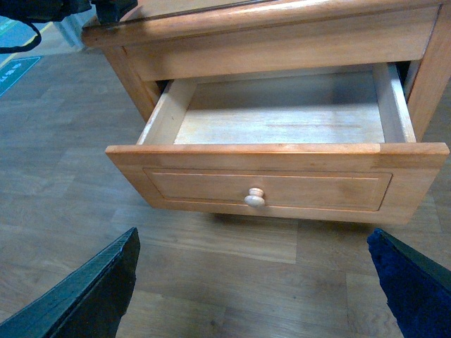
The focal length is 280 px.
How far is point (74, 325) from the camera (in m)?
0.066
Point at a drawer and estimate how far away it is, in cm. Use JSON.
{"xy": [370, 169], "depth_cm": 28.3}
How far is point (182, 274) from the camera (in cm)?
66.8
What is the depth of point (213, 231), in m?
0.718
